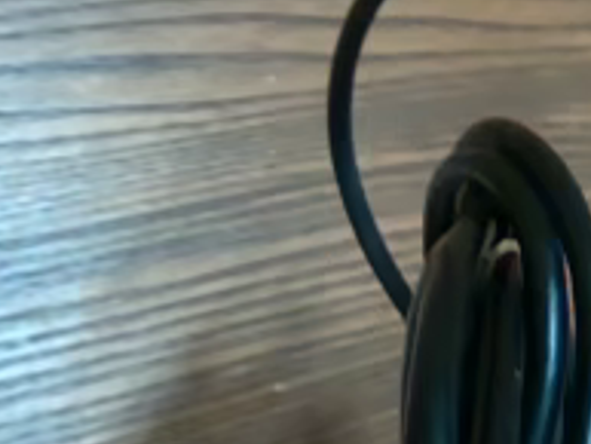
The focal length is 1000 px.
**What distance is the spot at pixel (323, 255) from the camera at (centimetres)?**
23.7 centimetres

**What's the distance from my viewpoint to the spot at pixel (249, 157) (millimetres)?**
235 millimetres

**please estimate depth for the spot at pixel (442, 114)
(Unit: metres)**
0.260 metres

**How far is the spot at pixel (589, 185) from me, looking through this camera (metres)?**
0.277 metres

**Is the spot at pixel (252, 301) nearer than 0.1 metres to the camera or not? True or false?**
false

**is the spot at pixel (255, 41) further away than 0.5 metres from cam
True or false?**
false

